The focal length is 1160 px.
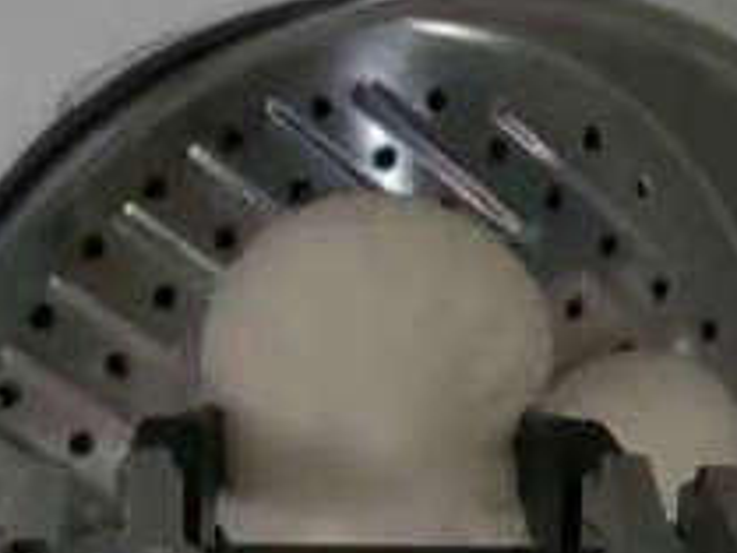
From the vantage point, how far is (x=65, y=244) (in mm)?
307

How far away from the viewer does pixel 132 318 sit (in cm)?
31.8

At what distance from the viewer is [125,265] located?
0.32 meters

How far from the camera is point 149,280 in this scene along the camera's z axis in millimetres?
318

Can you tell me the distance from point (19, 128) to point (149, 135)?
0.506 feet

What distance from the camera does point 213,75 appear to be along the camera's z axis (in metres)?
0.29

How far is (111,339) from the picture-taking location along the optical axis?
0.32 metres

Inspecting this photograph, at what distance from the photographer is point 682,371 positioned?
36.0 cm

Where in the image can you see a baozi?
[372,353]

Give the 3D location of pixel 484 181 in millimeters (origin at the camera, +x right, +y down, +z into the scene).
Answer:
(34, -29, 349)

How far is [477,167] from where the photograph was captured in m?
0.35

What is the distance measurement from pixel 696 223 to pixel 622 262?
2.9 centimetres

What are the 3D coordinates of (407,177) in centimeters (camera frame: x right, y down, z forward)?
(1.1, -3.0, 33.9)

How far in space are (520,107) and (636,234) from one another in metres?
0.06
